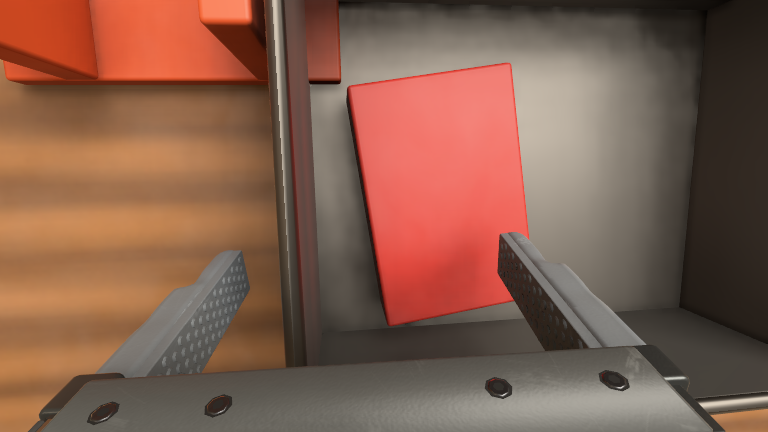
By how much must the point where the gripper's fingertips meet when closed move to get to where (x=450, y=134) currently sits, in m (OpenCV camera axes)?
(0.037, -0.059, 0.014)

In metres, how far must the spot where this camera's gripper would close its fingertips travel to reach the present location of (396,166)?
0.047

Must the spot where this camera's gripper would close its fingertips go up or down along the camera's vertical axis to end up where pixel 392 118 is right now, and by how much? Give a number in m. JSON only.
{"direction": "up", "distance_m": 0.066}

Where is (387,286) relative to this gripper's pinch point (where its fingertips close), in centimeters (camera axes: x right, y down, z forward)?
(0.7, 1.5, 2.1)

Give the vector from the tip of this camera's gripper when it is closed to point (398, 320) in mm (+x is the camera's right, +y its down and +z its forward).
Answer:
(13, 33, 24)

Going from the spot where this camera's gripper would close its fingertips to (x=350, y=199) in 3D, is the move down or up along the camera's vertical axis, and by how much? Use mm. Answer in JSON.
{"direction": "up", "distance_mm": 30}

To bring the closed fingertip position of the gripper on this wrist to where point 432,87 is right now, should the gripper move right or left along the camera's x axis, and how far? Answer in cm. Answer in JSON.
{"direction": "right", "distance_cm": 2.8}

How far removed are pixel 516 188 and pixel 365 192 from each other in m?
0.076

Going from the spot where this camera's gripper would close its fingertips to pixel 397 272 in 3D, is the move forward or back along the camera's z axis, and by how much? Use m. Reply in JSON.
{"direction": "forward", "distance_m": 0.021}

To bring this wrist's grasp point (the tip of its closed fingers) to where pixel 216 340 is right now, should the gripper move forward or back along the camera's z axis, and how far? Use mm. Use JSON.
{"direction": "back", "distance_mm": 32}

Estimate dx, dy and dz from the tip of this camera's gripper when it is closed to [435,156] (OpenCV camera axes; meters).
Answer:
(0.030, -0.049, 0.015)

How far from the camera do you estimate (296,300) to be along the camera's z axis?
0.123 metres

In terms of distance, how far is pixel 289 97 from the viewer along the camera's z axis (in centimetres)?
11.6

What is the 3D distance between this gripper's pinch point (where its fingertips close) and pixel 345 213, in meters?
0.056

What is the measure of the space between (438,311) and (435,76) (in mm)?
115

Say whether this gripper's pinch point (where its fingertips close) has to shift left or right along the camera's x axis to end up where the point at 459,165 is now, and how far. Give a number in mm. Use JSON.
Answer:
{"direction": "right", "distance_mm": 42}

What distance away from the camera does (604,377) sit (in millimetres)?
66

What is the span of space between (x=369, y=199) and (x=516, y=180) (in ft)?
0.243

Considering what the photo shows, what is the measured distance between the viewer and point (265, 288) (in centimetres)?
21.5

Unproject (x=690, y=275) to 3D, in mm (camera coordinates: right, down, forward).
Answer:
(196, 38, 235)
